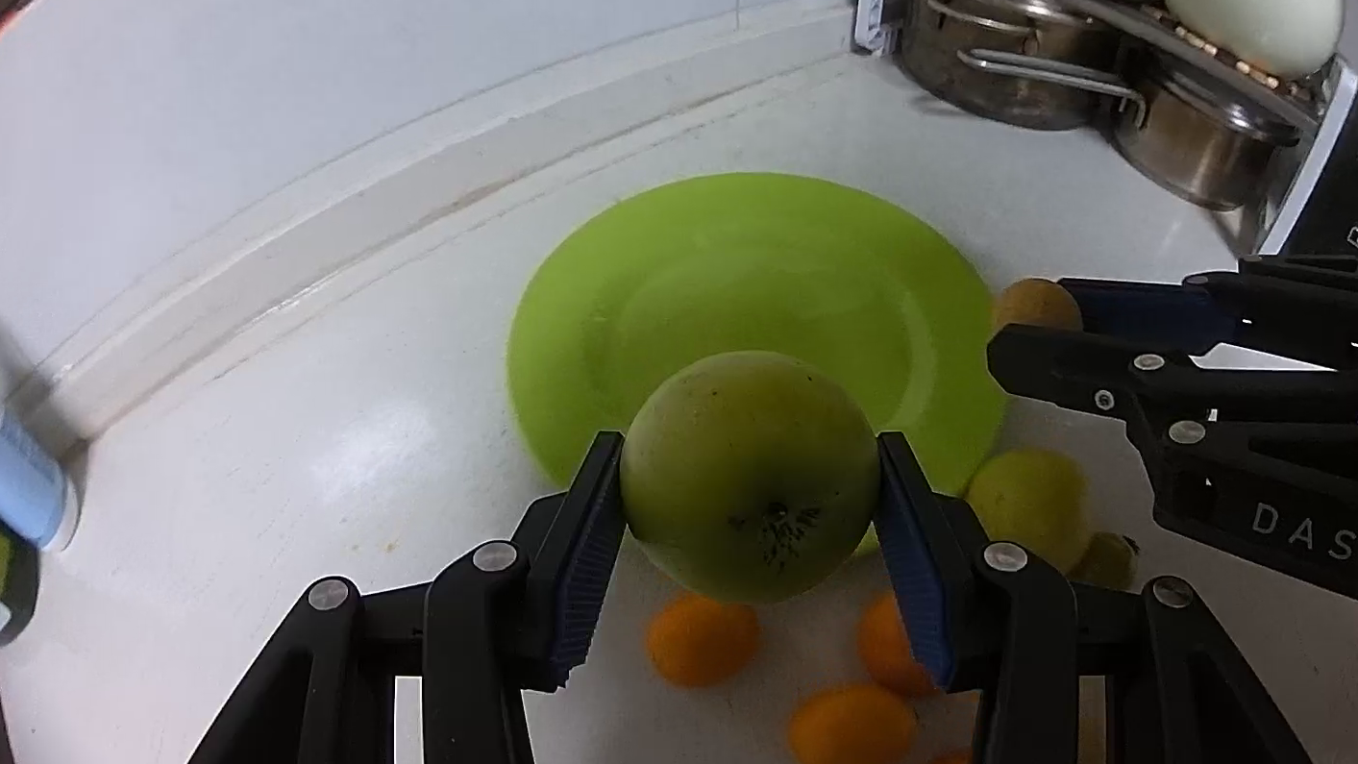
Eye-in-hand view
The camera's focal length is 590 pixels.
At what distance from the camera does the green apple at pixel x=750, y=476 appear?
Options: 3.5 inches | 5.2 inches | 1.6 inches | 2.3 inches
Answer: 3.5 inches
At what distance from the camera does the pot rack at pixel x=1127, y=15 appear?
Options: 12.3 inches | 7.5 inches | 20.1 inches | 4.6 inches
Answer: 12.3 inches
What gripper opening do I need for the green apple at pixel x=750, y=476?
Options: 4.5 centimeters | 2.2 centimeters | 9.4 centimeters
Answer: 4.5 centimeters
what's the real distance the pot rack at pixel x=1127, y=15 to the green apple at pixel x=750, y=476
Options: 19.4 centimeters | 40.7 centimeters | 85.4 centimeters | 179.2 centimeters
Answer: 40.7 centimeters
